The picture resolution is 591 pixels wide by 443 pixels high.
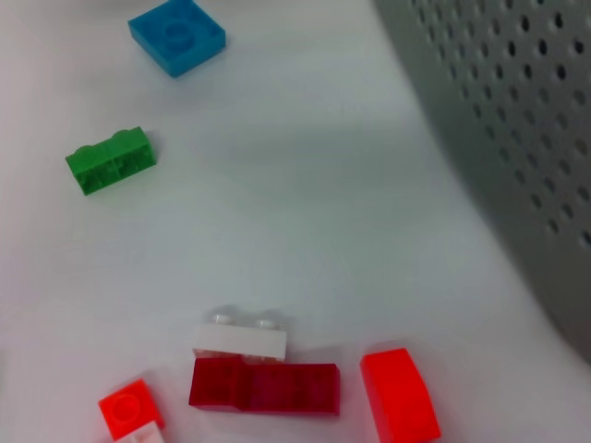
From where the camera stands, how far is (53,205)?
0.23 meters

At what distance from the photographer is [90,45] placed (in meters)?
0.26

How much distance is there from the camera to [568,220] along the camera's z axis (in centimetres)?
18.1

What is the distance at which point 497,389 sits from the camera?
0.661 feet

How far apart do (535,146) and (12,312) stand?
0.629ft

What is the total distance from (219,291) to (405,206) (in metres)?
0.09

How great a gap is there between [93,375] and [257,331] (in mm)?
59

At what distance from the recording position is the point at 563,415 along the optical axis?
19.8 cm

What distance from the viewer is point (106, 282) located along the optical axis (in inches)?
8.35

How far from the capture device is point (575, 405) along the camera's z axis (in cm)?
20.0

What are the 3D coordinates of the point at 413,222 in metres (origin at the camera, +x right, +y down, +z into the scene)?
(0.046, 0.000, 0.231)

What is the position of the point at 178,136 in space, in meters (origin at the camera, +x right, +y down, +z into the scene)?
(-0.054, -0.038, 0.245)

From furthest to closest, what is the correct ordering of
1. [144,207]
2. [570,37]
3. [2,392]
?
[144,207] > [2,392] > [570,37]

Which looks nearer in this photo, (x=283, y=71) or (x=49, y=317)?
(x=49, y=317)

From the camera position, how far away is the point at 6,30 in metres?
0.27

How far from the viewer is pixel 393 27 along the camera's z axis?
263mm

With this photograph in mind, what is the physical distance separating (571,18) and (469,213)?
0.310 feet

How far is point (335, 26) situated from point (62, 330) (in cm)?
18.7

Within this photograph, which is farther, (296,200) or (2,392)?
(296,200)

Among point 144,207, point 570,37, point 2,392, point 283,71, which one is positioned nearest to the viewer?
point 570,37

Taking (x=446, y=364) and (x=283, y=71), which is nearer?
(x=446, y=364)

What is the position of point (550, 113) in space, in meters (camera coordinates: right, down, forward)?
(0.077, -0.034, 0.174)
